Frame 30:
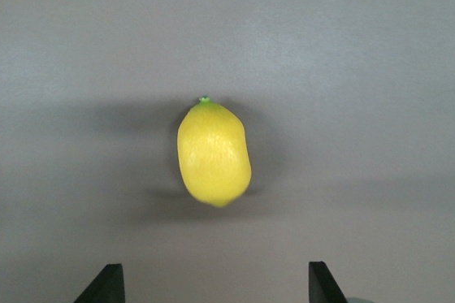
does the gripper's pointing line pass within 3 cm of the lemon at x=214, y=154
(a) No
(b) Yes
a
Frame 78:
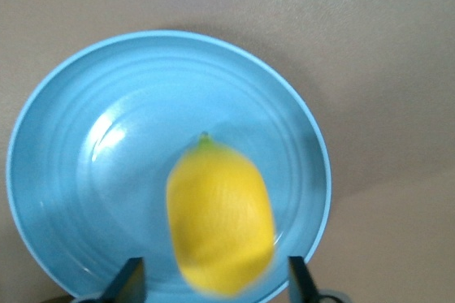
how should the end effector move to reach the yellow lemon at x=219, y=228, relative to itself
right: 0.1 cm, up: 1.4 cm, forward: 1.8 cm
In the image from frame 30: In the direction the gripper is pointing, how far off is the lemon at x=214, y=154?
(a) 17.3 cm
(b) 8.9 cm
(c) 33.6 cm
b
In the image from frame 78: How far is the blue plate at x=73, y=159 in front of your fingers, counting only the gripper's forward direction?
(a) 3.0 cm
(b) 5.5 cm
b
